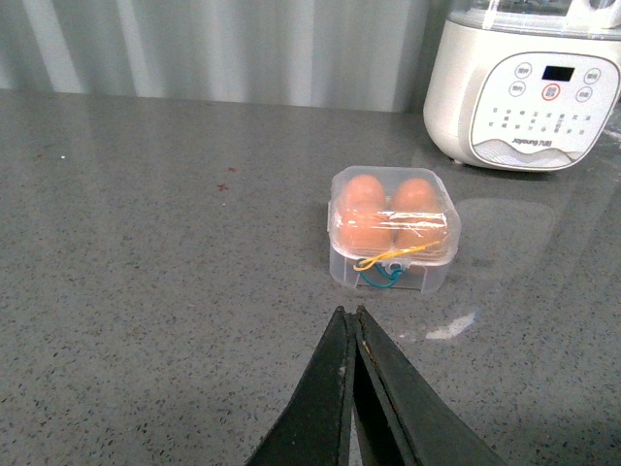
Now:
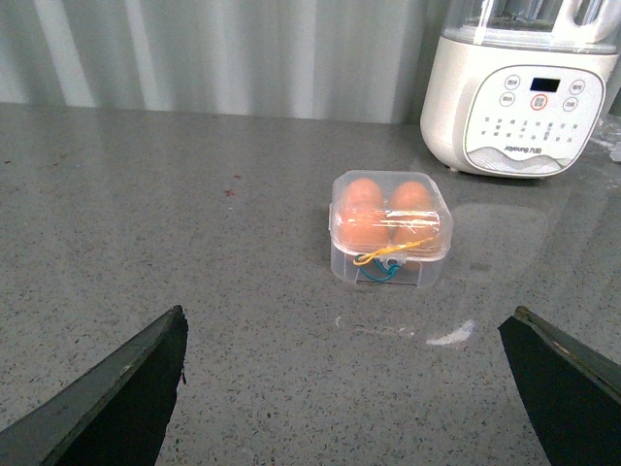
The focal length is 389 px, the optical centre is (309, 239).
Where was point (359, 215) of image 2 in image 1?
[360, 216]
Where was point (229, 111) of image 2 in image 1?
[224, 98]
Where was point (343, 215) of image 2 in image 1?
[342, 215]
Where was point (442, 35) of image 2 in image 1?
[449, 19]
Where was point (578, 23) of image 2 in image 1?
[594, 6]
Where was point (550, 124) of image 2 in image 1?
[562, 116]
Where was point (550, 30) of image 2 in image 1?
[564, 14]
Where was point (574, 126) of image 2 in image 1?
[587, 118]
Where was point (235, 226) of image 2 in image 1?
[228, 224]
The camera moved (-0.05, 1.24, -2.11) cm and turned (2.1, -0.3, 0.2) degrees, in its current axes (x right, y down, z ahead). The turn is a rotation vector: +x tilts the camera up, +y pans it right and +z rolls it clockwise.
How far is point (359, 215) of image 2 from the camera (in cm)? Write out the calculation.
Match in image 1: (360, 216)
Lens distortion: small
Without the rotation = (360, 216) rotated by (-2.1, 0.3, -0.2) degrees = (362, 230)
Disparity in y = 230 − 215 = 15 px
Pixels from centre = 230 − 239 = -9 px
Depth = (focal length × move down − pixels from centre × move ahead) ÷ disparity = (389 × 1.24 − (-9) × (-2.11)) ÷ 15 = (482.36 − 18.99) ÷ 15 = 463.37 ÷ 15 = 30.9 cm
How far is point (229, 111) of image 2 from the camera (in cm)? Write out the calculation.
Match in image 1: (224, 98)
Lens distortion: small
Without the rotation = (224, 98) rotated by (-2.1, 0.3, -0.2) degrees = (227, 114)
Disparity in y = 114 − 111 = 3 px, too small to triangulate
Estimated depth ≈ 73.6 cm
